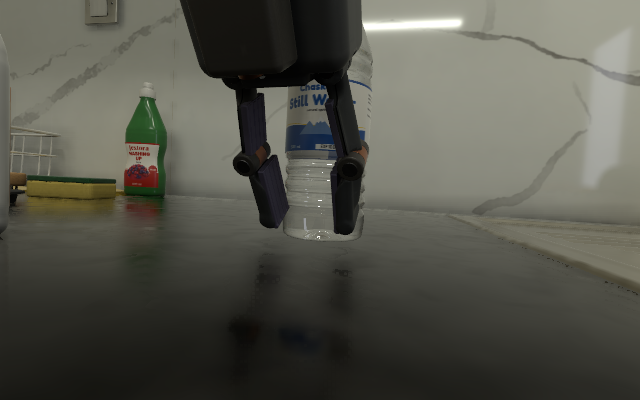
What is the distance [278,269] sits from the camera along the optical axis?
14.1cm

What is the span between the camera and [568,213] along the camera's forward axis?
1.813 ft

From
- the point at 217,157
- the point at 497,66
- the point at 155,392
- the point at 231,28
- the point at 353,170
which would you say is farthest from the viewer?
the point at 217,157

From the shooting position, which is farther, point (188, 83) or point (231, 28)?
point (188, 83)

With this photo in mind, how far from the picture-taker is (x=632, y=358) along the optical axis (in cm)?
7.8

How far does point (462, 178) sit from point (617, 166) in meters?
0.252

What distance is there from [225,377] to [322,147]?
6.54 inches

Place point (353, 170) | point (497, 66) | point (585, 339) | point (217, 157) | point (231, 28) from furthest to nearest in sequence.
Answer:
point (217, 157), point (497, 66), point (353, 170), point (231, 28), point (585, 339)

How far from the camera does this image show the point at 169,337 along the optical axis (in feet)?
0.249

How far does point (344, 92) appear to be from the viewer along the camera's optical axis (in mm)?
153

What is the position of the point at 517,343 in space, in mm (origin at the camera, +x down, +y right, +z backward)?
(38, 53, -82)

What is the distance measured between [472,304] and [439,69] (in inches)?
22.77

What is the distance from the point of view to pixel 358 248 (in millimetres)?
200

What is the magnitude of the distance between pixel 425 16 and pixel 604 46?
30.7cm

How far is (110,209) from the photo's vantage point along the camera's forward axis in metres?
0.346

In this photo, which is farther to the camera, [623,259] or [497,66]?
[497,66]

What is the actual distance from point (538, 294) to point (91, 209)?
0.398m

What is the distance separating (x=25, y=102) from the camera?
2.501 feet

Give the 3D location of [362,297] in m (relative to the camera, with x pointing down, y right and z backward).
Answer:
(0.035, 0.015, -0.111)

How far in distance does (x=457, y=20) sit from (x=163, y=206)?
59.9 cm

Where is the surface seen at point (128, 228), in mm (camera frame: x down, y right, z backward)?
(21, -141, -228)

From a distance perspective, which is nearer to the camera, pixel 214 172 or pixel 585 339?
pixel 585 339

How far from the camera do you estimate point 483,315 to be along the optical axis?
0.329 ft
